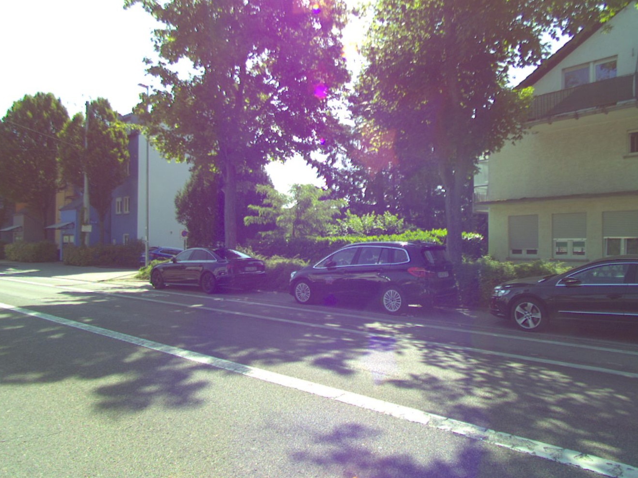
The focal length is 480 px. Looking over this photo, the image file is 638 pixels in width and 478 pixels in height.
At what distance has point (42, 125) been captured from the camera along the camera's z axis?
125ft

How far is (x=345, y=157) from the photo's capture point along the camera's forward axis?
36.7 metres

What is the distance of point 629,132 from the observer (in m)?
16.7

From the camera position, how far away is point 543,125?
1789cm

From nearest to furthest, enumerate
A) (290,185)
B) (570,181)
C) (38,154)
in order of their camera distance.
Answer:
(570,181) < (290,185) < (38,154)

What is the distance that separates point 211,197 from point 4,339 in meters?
18.4

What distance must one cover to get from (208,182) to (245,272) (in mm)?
11739

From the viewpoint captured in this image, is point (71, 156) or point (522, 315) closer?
point (522, 315)

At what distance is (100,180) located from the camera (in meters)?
31.4

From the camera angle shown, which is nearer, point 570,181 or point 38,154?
point 570,181

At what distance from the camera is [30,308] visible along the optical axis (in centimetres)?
1086

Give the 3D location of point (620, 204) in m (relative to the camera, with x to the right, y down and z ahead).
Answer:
(10.55, -1.16, 16.81)

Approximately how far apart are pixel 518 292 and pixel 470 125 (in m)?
4.85

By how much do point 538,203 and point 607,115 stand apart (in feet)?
12.8

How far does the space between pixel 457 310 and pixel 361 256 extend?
2.60 m

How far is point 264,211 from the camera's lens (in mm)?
23479

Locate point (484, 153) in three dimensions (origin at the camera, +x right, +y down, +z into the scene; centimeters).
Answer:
(428, -214, 1241)

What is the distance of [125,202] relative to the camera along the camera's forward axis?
36.1 metres

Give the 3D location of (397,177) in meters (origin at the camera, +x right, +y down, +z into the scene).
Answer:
(6.01, -4.58, 37.03)

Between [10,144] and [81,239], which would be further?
[10,144]

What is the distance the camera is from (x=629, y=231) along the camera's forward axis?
54.7 ft

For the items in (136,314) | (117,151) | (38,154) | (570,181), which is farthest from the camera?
(38,154)

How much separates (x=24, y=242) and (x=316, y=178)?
24.7m
